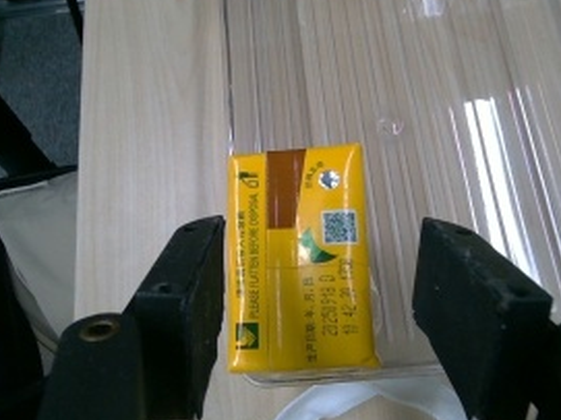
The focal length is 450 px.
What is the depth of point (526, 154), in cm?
24.2
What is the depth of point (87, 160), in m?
0.273
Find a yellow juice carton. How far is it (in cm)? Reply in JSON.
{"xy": [301, 311], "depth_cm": 12.0}
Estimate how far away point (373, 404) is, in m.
0.214
